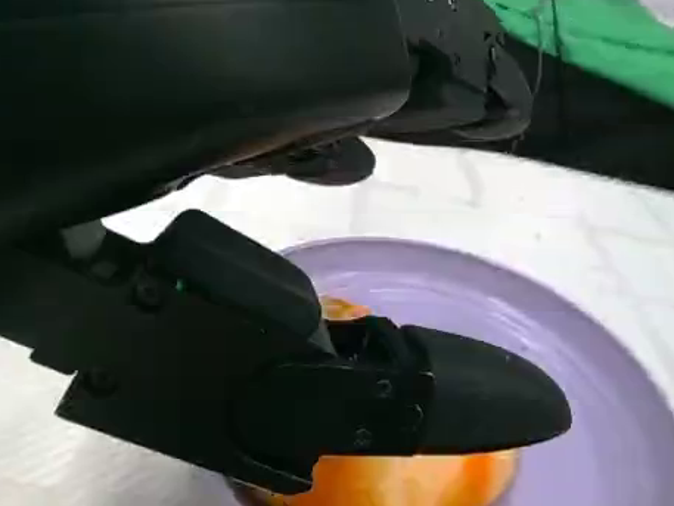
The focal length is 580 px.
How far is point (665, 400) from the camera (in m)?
0.251
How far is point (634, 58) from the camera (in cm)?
70.2
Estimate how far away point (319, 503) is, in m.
0.172
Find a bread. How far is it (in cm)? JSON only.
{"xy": [385, 487], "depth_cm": 17.4}
